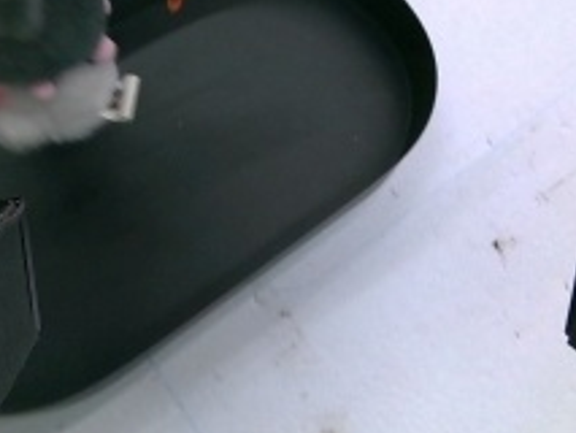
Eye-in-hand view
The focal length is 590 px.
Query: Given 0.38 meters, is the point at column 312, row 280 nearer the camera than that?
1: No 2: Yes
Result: 2
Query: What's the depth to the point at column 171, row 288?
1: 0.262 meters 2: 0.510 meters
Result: 1
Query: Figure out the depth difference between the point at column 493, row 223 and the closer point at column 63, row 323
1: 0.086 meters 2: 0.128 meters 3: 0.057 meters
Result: 3
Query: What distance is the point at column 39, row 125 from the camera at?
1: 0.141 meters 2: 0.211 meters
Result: 2
